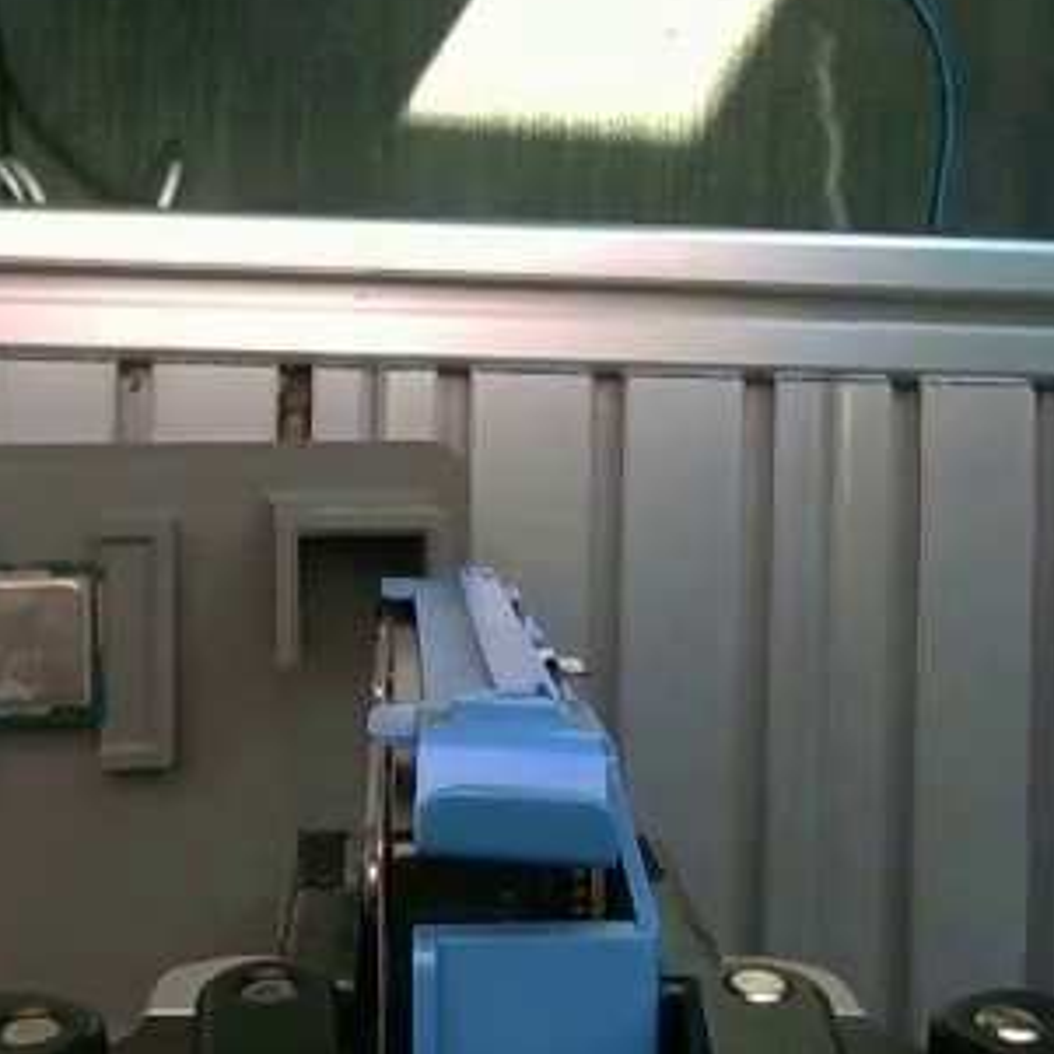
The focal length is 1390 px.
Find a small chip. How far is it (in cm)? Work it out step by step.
Location: (26, 625)
Edges: (22, 572), (22, 719)
Size in pixels = 719 - 572 = 147 px
Physical size ~ 3.5 cm
Distance = focal length * physical size / size in pixels = 1390 * 3.5 / 147 = 33.1 cm
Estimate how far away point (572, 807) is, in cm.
12.0
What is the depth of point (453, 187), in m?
1.214
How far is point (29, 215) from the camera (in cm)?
34.5
